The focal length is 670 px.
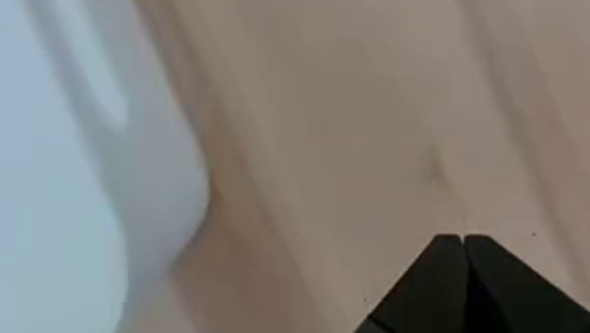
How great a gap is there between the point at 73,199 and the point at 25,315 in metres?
0.04

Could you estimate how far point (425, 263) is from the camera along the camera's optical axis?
3.56 inches

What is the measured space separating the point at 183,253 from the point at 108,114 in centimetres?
4.6

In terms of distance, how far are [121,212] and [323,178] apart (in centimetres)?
6.1

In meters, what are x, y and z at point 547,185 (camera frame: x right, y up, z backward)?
(0.073, -0.006, -0.188)

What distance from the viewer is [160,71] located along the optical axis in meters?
0.20

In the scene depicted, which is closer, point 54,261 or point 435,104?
point 435,104

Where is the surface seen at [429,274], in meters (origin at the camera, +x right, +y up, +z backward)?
(0.018, -0.014, -0.086)

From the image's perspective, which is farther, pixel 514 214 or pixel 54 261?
pixel 54 261

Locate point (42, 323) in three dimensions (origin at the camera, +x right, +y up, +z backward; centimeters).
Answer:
(-7.5, -4.7, -21.7)

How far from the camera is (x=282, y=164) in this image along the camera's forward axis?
0.20 meters

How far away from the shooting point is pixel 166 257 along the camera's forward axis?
8.22 inches

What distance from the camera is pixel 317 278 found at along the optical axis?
0.20m

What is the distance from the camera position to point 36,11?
8.13 inches

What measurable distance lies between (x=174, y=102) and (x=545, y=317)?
14.9 cm

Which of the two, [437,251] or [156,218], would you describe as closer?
[437,251]

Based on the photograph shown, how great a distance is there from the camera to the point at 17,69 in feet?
0.69

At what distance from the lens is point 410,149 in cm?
19.3

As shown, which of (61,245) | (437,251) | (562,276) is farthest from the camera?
(61,245)

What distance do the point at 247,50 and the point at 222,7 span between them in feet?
0.05

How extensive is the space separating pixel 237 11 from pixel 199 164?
46 mm

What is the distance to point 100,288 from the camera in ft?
0.70

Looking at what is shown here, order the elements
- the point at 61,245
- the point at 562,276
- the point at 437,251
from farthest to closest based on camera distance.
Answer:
the point at 61,245
the point at 562,276
the point at 437,251
